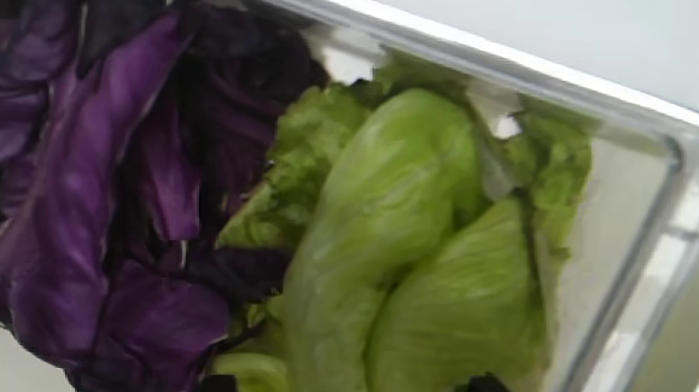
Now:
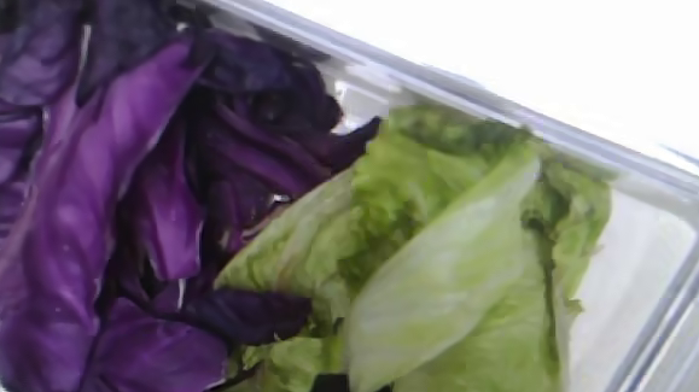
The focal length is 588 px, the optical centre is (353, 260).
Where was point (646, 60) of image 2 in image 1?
[617, 9]
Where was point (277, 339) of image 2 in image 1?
[275, 293]
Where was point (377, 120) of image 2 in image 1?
[360, 80]
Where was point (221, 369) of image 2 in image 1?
[224, 325]
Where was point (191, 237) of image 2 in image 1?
[189, 199]
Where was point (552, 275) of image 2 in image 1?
[528, 218]
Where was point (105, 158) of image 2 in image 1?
[105, 126]
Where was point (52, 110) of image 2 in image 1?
[56, 84]
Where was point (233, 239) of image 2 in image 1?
[232, 202]
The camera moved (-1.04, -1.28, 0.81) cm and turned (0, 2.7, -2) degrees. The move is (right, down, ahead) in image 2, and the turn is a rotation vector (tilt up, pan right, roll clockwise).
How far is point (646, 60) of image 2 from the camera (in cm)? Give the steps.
Same point in image 1: (617, 9)
Lens distortion: small
Corrected for the turn = (617, 9) rotated by (0, -2.7, 2) degrees = (593, 23)
Shift in x = 593 - 646 = -53 px
Pixels from centre = 593 - 353 = 240 px
Depth = (focal length * move right - pixels from centre * move ahead) / shift = (588 * (-1.04) - 240 * 0.81) / (-53) = (-611.52 - 194.4) / (-53) = -805.92 / (-53) = 15.2 cm
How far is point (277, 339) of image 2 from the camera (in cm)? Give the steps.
Same point in image 1: (275, 293)
Lens distortion: small
Corrected for the turn = (275, 293) rotated by (0, -2.7, 2) degrees = (245, 290)
Shift in y = 290 - 339 = -49 px
Pixels from centre = 290 - 260 = 30 px
Depth = (focal length * move down - pixels from centre * move ahead) / shift = (588 * (-1.28) - 30 * 0.81) / (-49) = (-752.64 - 24.3) / (-49) = -776.94 / (-49) = 15.9 cm
